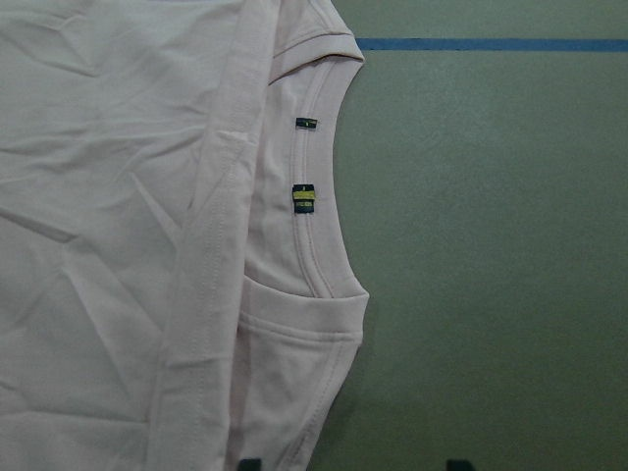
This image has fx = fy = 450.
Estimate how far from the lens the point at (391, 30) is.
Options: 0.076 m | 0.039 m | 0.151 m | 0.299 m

0.299 m

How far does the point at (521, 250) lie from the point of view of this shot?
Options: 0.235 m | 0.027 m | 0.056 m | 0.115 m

0.235 m

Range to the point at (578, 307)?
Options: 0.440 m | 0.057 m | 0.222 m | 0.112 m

0.222 m

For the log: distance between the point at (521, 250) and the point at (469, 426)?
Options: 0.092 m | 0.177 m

0.092 m

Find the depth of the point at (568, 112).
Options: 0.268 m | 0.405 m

0.268 m

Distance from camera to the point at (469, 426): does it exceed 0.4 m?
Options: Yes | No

No

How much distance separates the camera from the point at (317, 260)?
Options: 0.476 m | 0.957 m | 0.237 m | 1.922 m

0.237 m

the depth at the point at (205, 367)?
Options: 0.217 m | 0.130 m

0.217 m

